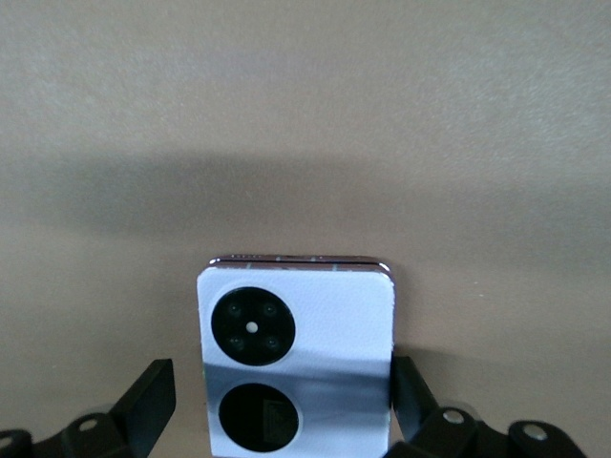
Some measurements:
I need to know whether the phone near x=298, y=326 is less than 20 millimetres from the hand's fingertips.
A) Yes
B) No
B
